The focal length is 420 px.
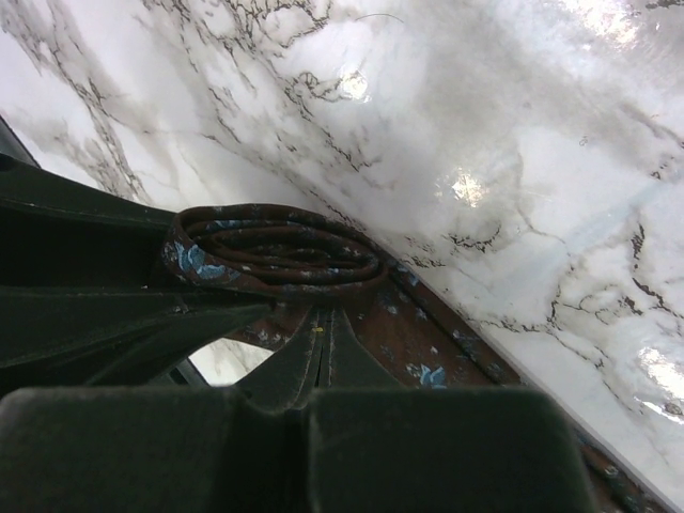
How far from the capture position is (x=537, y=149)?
132 mm

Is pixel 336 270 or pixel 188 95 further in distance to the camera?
pixel 188 95

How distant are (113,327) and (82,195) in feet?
0.13

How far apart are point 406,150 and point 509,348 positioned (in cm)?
8.4

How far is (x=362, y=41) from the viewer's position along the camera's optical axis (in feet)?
0.50

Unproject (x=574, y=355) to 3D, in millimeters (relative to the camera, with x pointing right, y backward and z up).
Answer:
(81, -146, -34)

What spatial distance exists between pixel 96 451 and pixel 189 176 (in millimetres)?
213

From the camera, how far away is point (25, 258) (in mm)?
118

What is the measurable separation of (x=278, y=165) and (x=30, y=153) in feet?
0.81

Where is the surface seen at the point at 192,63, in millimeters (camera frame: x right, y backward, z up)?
(-73, -199, 93)

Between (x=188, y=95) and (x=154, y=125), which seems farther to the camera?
(x=154, y=125)

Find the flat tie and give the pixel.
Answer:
(417,341)

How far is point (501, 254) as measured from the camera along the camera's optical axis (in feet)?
0.49

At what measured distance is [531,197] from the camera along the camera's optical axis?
137mm

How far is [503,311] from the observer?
0.15 m

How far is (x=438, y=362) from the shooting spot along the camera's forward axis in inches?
6.20

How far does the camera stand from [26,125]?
30.5 cm

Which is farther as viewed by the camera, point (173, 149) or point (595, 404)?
point (173, 149)
